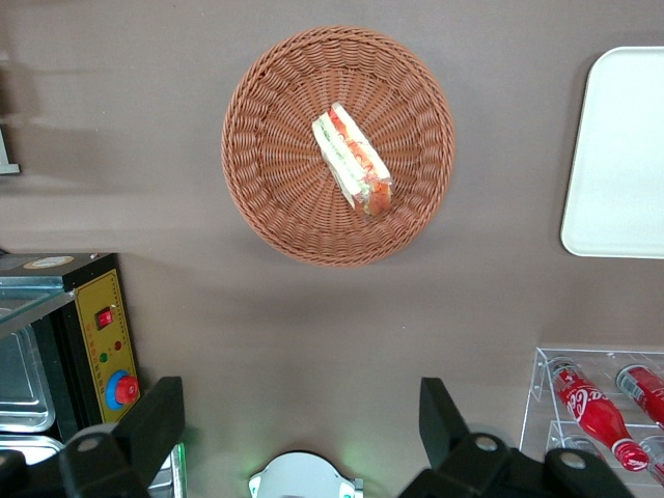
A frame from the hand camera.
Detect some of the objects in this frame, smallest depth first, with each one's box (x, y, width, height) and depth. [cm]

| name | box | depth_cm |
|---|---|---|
| wrapped sandwich | [312, 103, 80, 113] | 44.4 |
| red soda bottle | [549, 357, 100, 114] | 51.8 |
| white tray | [561, 47, 103, 211] | 53.9 |
| brown wicker basket | [222, 26, 232, 241] | 55.7 |
| clear plastic bin | [520, 349, 144, 149] | 64.1 |

